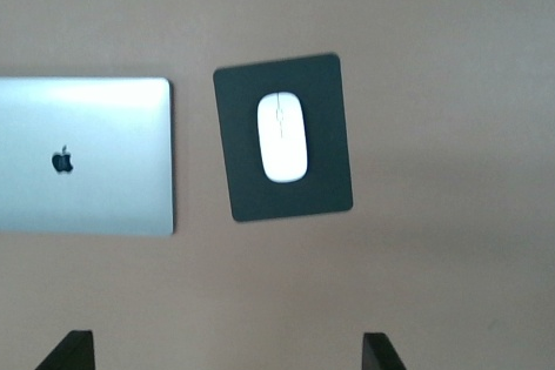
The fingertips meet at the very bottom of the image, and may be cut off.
- To center the white mouse at (x=280, y=111) on the gripper's axis, what sideways and vertical motion is required (cm)?
- right by 4.0 cm and up by 11.7 cm
- Along the gripper's forward direction, how far do the fingertips have left to the white mouse at (x=280, y=111) (cm)?
- ~42.3 cm
